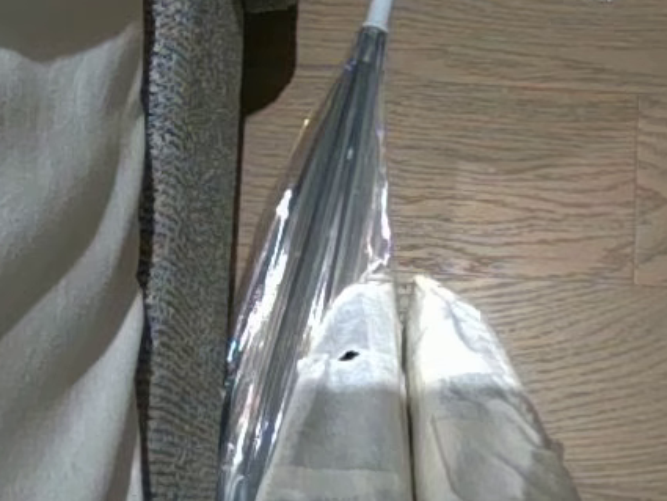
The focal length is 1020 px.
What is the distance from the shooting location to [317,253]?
0.630 metres

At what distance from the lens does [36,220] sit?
23.1 cm

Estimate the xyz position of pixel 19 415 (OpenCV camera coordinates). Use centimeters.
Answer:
(-7.5, 3.9, 23.6)

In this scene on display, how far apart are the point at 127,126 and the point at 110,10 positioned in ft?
0.103

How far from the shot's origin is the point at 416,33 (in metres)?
0.701

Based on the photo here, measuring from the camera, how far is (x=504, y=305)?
0.665 meters

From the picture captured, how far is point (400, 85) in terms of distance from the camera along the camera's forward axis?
27.32 inches

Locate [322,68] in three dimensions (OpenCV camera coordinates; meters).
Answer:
(-0.008, -0.117, 0.679)

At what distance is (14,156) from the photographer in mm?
221

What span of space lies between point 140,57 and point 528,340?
1.349 ft

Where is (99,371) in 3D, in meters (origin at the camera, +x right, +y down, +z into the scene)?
(-0.065, 0.034, 0.279)

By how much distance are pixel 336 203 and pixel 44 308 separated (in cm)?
40.9

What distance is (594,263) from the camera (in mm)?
671

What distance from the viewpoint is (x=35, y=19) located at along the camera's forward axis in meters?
0.226

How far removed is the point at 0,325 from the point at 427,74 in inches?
20.03

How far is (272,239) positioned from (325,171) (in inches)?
2.15

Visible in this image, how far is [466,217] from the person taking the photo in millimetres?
676

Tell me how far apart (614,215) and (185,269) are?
38.8 cm
